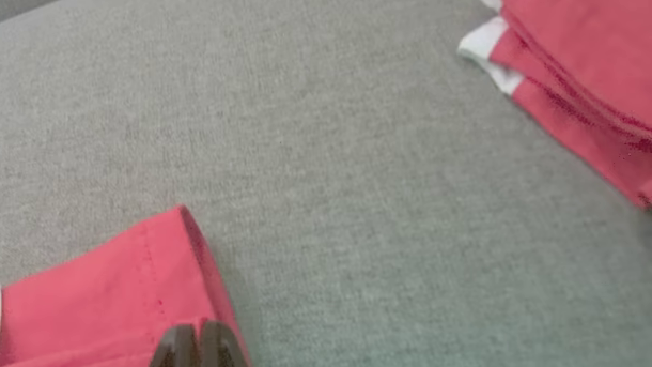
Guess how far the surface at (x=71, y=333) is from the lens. 12.5 cm.
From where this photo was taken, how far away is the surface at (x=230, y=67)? 21.8 cm.
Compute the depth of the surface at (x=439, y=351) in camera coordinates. 13.5 cm.
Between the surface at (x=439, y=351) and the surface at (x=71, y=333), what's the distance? 9.5 cm.
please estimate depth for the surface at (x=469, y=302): 14.3 cm.
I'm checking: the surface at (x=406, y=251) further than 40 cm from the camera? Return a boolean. False
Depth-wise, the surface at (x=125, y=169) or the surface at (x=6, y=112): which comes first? The surface at (x=125, y=169).
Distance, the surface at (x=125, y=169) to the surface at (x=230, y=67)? 6.1 cm.
